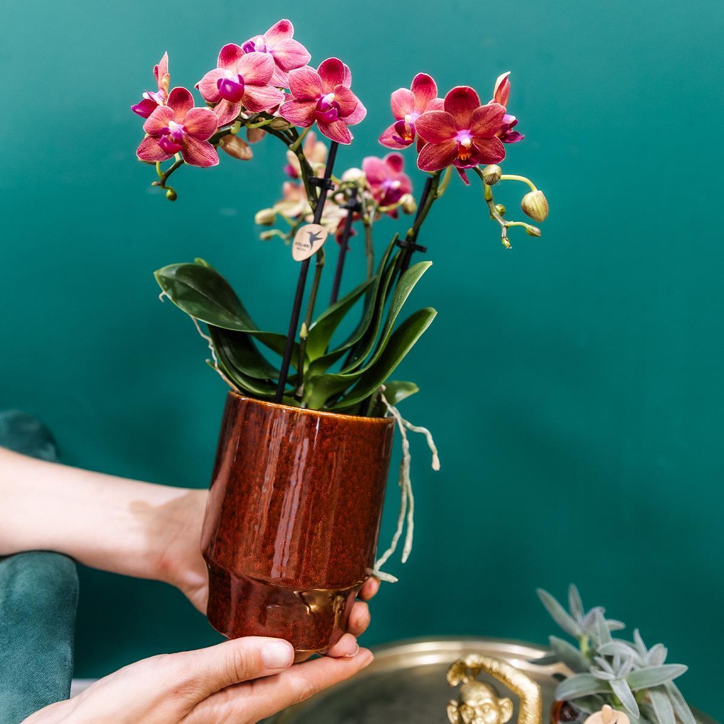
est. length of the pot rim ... 104mm
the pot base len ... 86mm
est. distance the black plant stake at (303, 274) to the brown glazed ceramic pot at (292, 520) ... 152mm
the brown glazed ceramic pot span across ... 105mm
